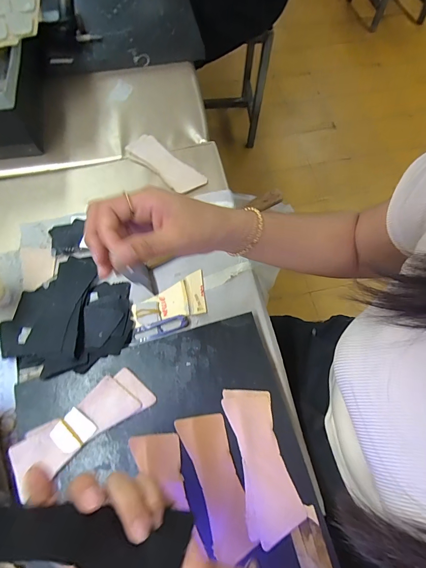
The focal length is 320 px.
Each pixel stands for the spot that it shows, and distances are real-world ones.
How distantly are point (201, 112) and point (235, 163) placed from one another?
3.075 feet

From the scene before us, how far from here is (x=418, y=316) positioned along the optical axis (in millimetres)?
217

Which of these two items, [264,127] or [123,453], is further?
[264,127]

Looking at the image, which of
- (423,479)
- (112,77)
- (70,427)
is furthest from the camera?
(112,77)

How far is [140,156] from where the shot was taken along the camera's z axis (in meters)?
0.530

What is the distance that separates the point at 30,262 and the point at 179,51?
1.605 feet

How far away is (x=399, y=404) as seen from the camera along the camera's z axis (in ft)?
0.736

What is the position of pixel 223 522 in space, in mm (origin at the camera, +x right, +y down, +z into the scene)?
(11, 254, 340)

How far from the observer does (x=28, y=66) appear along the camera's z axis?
555 mm

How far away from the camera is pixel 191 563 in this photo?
213mm

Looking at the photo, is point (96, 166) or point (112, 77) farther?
point (112, 77)

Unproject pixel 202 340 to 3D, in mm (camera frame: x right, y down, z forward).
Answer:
(-14, 71, 406)

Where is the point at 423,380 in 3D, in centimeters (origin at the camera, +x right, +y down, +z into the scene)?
(13.8, 6.3, 21.0)

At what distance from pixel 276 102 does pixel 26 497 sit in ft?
5.279

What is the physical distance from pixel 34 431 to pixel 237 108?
1.457 metres

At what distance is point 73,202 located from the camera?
0.515 metres

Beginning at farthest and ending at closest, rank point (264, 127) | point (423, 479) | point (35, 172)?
1. point (264, 127)
2. point (35, 172)
3. point (423, 479)

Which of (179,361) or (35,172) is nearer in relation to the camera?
(179,361)

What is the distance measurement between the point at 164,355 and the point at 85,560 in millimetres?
227

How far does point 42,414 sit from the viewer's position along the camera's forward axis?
369mm

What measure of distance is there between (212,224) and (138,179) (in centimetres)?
30.2

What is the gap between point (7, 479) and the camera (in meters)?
0.351

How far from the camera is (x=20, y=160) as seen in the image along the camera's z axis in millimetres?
529
